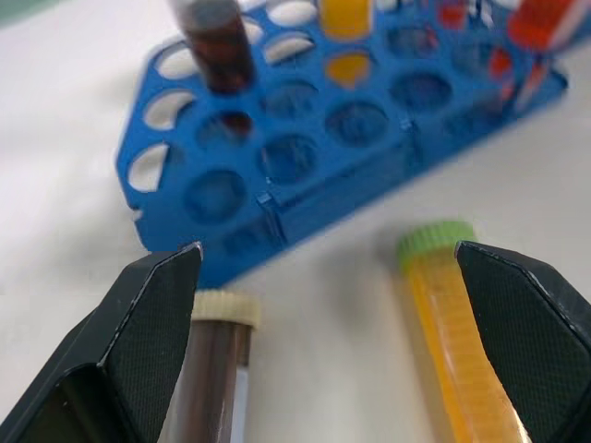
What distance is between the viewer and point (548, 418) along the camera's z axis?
65mm

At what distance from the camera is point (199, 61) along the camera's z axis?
0.562 ft

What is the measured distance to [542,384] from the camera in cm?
6.7

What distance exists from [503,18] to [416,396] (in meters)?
0.189

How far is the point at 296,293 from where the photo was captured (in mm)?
175

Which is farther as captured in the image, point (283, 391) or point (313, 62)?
point (313, 62)

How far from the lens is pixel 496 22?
0.613 feet

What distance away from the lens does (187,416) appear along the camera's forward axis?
0.133 metres

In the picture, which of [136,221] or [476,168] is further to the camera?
[476,168]

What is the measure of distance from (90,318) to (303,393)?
0.111m

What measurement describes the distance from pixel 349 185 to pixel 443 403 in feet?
0.320

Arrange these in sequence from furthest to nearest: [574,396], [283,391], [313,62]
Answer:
[313,62], [283,391], [574,396]

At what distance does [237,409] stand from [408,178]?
0.136m

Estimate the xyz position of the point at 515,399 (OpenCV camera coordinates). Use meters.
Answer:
(0.046, 0.036, 0.075)

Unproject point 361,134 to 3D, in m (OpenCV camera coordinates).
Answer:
(0.030, -0.041, 0.168)

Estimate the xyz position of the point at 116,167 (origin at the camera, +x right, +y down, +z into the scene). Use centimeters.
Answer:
(-8.6, -2.7, 17.5)

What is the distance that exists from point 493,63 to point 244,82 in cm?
12.1

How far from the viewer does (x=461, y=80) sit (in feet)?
0.559

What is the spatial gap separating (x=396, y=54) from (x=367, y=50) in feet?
0.050

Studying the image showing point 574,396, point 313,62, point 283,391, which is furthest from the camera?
point 313,62

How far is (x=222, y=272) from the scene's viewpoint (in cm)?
17.7

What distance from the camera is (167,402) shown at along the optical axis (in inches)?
2.93

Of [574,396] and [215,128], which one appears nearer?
[574,396]
